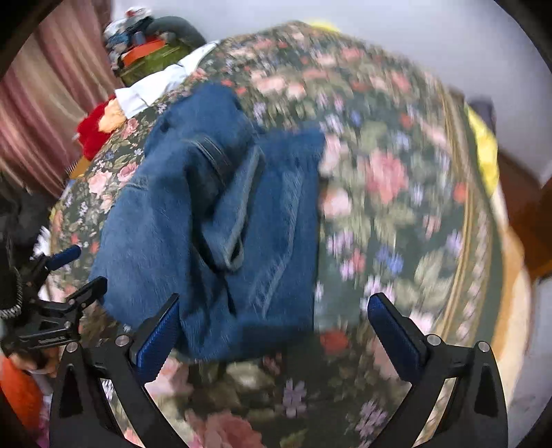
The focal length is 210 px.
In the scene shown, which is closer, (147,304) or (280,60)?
(147,304)

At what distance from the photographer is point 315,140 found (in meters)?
0.18

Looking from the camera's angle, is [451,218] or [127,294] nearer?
[127,294]

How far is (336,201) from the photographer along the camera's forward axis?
194 mm

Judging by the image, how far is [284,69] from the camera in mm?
413

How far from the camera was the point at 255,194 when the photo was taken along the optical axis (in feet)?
0.56

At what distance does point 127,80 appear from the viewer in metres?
1.00

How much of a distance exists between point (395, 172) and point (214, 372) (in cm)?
24.5

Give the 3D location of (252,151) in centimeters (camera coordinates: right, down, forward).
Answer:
(-2.3, -7.2, 18.0)

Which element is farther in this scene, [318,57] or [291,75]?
[318,57]

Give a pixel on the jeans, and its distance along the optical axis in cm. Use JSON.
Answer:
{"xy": [206, 226], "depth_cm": 15.8}

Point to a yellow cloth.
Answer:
(482, 148)

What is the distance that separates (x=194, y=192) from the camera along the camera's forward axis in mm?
150

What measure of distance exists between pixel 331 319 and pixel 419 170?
0.572 feet

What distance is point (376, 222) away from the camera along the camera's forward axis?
0.579ft

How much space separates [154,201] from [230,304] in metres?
0.09

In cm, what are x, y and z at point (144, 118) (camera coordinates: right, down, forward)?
(-30.9, -26.2, 36.5)

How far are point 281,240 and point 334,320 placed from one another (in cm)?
7.2

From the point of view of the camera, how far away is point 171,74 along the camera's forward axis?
1.594 ft
